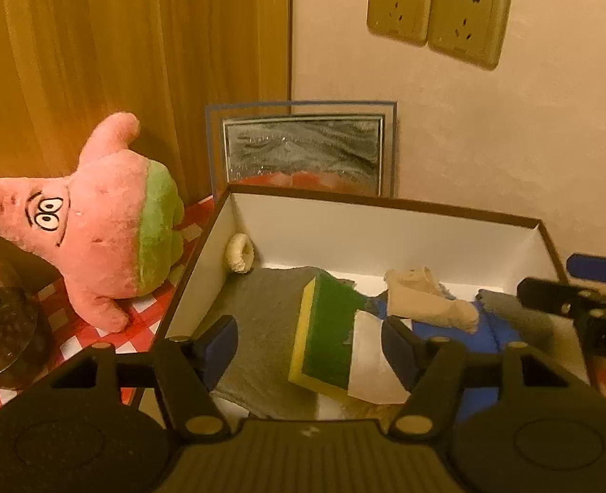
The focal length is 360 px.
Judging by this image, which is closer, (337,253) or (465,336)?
(465,336)

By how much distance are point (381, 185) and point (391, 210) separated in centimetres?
8.5

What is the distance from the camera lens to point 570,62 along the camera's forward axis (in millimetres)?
224

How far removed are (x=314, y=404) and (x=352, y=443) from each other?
230 mm

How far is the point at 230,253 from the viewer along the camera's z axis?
0.361m

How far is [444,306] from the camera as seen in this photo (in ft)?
1.010

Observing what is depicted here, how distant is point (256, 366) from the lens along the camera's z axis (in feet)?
0.910

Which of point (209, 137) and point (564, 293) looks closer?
point (564, 293)

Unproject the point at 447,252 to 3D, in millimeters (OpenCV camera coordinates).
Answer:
(156, 7, 365)

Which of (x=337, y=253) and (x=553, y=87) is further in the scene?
(x=337, y=253)

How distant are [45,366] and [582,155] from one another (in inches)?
23.54

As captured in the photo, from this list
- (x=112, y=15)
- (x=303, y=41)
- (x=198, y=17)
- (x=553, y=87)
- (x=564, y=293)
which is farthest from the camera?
(x=303, y=41)

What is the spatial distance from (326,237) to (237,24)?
296mm

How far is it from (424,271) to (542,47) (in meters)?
0.251

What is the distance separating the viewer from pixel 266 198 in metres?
0.356

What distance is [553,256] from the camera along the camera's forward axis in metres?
0.288

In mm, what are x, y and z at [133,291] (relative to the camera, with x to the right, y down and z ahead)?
(-178, 47, 345)

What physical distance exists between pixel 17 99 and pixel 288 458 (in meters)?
0.392

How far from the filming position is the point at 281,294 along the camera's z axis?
0.353 meters

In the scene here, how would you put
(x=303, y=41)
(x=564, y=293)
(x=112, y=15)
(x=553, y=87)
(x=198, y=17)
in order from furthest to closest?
1. (x=303, y=41)
2. (x=198, y=17)
3. (x=112, y=15)
4. (x=553, y=87)
5. (x=564, y=293)

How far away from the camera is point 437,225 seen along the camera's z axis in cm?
34.3

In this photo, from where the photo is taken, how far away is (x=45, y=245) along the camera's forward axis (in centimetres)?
28.9

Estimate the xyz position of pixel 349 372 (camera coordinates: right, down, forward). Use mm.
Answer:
(37, 103, 281)
